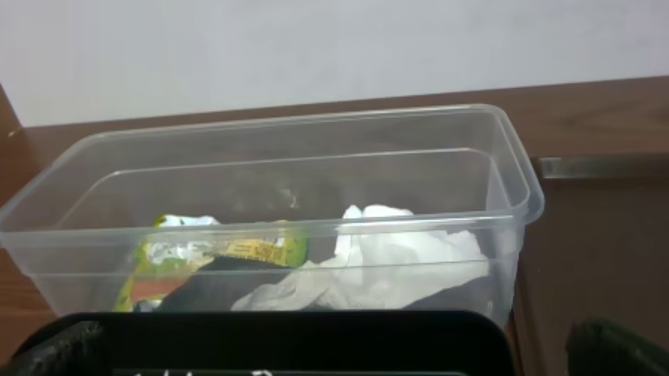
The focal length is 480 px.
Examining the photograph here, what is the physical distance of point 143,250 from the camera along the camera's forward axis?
11.10 inches

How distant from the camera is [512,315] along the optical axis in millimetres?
300

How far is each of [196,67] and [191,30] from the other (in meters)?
0.048

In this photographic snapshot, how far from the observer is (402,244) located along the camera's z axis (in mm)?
258

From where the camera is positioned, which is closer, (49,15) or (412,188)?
(412,188)

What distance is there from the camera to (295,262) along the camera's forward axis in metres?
0.281

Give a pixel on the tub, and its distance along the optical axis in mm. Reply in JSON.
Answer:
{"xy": [263, 188], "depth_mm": 396}

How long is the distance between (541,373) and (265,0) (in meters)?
0.487

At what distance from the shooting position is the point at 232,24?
1.930 feet

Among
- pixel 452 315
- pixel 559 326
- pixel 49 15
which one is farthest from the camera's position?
pixel 49 15

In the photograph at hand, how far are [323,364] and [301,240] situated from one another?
79 mm

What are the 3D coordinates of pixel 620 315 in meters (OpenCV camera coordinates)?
(0.172, 0.077, 0.288)

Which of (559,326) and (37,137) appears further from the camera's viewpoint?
(37,137)

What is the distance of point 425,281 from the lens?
27.6 cm

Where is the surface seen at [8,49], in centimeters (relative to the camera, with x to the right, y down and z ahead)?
(-43.5, -18.4, 63.8)

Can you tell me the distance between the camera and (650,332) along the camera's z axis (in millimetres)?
277

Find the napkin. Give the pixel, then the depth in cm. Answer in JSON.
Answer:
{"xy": [373, 262], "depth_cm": 27.2}

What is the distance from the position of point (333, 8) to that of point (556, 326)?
0.428m

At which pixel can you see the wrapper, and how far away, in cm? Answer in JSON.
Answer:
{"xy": [211, 251], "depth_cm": 27.9}

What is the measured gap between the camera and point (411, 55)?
58.8 cm
